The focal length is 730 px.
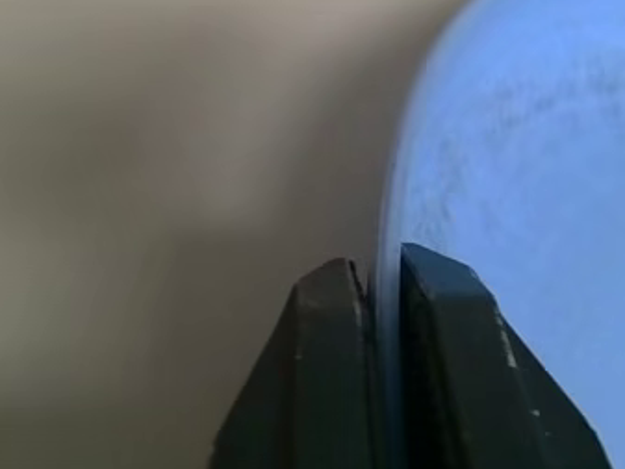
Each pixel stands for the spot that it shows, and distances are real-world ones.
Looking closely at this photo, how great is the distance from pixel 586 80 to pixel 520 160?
1.11 inches

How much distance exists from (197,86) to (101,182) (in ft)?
0.086

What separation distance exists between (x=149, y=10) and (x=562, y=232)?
8.5 cm

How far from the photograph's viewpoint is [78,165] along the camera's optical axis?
11.5 centimetres

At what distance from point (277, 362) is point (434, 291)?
18 millimetres

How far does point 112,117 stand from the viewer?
0.396ft

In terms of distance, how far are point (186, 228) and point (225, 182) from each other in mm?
11

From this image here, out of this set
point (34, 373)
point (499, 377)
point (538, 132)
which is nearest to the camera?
point (499, 377)

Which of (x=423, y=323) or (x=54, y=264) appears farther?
(x=54, y=264)

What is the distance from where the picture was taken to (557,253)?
0.127 m

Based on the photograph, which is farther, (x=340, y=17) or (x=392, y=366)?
(x=340, y=17)

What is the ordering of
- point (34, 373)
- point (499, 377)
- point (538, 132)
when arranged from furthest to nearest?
point (538, 132) > point (34, 373) > point (499, 377)

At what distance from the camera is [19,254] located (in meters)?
0.106

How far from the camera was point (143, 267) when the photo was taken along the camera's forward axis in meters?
0.111

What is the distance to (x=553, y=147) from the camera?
13.6cm

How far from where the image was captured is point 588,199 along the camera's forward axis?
0.444ft

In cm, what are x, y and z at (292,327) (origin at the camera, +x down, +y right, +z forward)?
(1.0, -0.2, 7.6)

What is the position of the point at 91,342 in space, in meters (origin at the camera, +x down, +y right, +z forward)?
(0.015, -0.031, 0.103)

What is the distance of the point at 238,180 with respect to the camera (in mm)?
123

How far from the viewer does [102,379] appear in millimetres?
101

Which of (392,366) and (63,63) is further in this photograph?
(63,63)

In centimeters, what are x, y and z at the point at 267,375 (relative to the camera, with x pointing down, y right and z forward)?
(1.4, -0.4, 7.2)

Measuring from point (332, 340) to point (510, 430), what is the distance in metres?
0.019
